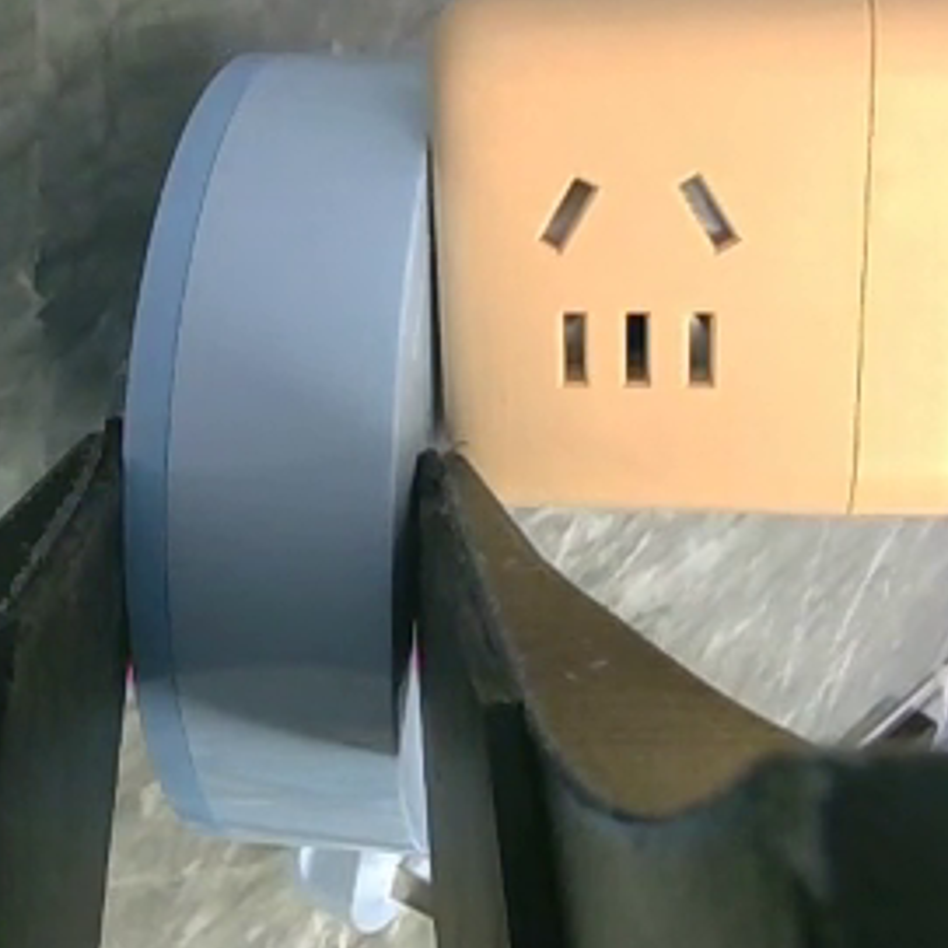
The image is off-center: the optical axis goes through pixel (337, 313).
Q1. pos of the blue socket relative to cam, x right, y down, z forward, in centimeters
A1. [-0.6, 0.9, 13.2]

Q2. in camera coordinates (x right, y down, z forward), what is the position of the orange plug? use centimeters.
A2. [3.8, -0.8, 13.4]

